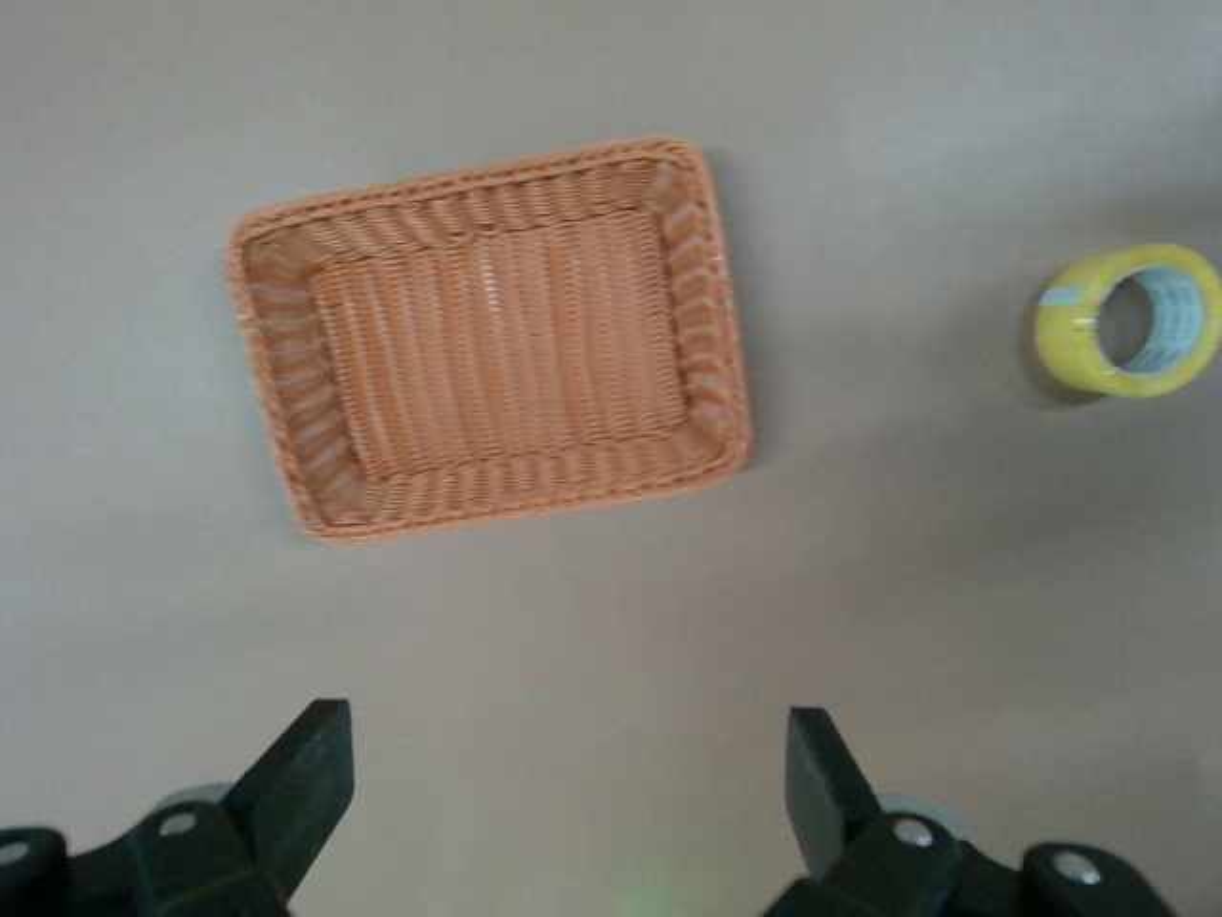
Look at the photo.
Q1. Roughly how long would you say the brown basket @ (503, 339) is?
Options: 56.6 cm | 34.3 cm
A1. 34.3 cm

Q2. how far away is the tape @ (1177, 277) from the brown basket @ (503, 339)
Options: 50.0 cm | 24.8 cm | 101.0 cm | 204.1 cm
A2. 50.0 cm

Q3. Please work out how wide the brown basket @ (503, 339) is.
Options: 24.4 cm | 44.0 cm
A3. 24.4 cm

